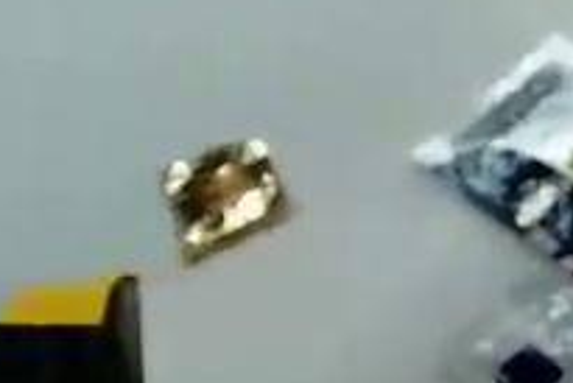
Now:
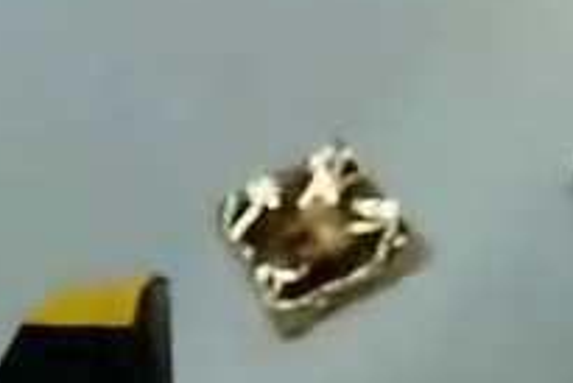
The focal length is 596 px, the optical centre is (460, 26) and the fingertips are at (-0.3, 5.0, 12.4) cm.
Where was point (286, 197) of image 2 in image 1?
[208, 169]
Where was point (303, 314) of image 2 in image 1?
[202, 248]
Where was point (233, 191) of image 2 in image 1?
[174, 162]
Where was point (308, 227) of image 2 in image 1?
[219, 190]
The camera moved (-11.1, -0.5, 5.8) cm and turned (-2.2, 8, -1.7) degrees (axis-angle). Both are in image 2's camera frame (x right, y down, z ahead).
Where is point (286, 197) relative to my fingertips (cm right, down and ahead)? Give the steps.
Match in image 1: (208, 169)
Lens distortion: too large to triangulate
Depth: about 22.0 cm
Right of the camera: about -6.8 cm
Down from the camera: about 6.7 cm
From the fingertips = (right, down, depth) - fingertips = (-6.8, 6.7, 22.0) - (-0.3, 5.0, 12.4) = (-6.5, 1.7, 9.6) cm
If I closed now, would that point be between the fingertips? no
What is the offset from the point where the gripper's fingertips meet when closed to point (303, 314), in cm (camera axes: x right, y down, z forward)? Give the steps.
Match in image 1: (202, 248)
Lens distortion: too large to triangulate
Depth: about 18.6 cm
Right of the camera: about -5.5 cm
Down from the camera: about 10.1 cm
From the fingertips = (right, down, depth) - fingertips = (-5.5, 10.1, 18.6) - (-0.3, 5.0, 12.4) = (-5.2, 5.1, 6.2) cm
If I closed now, would that point be between the fingertips? no
